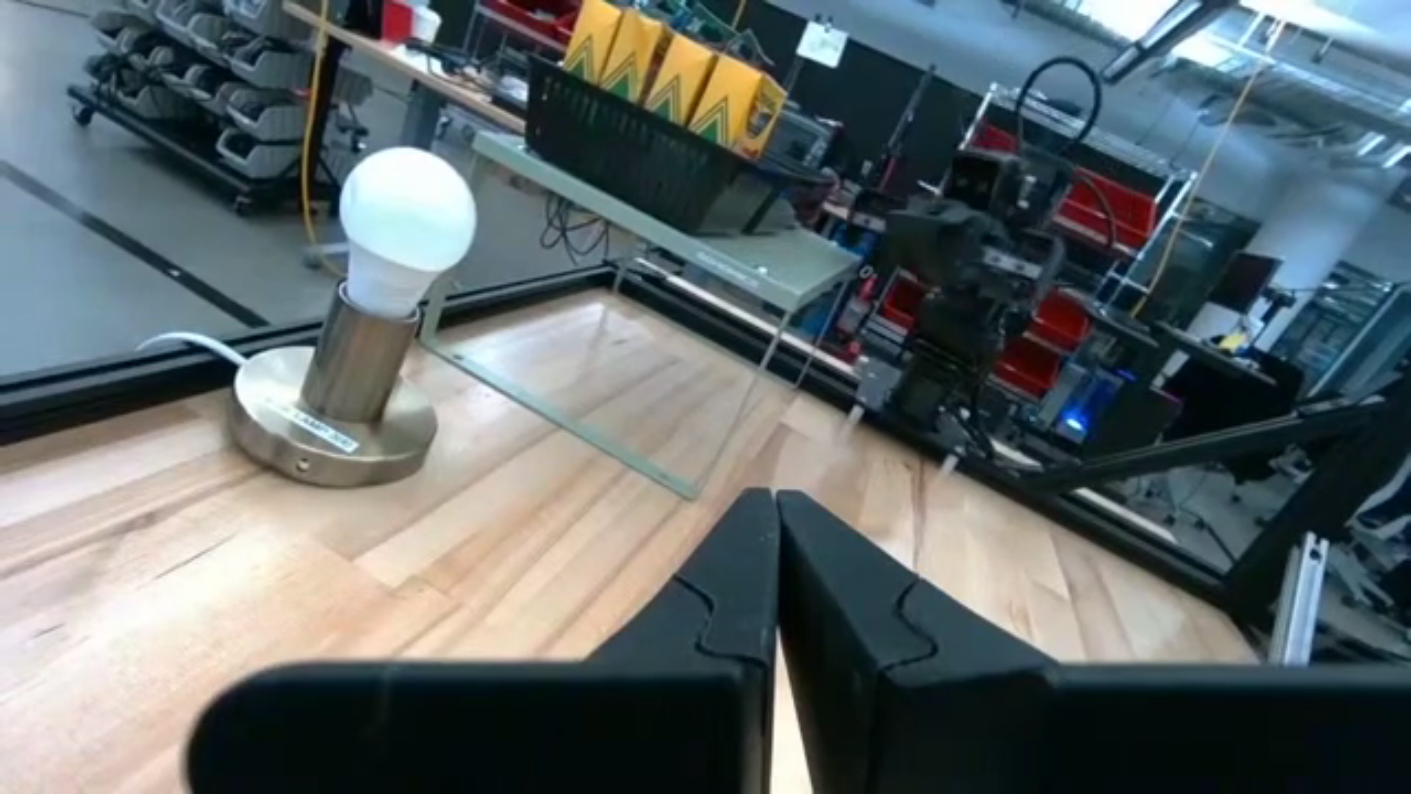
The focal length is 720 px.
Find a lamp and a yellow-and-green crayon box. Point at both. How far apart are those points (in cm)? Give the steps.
Lamp: at (331, 417), depth ≈ 34.8 cm
Yellow-and-green crayon box: at (688, 62), depth ≈ 40.2 cm
Difference across the image ≈ 26.4 cm
Depth difference = 40.2 − 34.8 = 5.4 cm
Straight-line distance = √(difference across the image² + depth difference²) = √(26.4² + 5.4²) = 26.9 cm
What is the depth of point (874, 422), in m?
0.748
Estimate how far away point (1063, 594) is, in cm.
57.9
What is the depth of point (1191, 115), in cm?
391.9
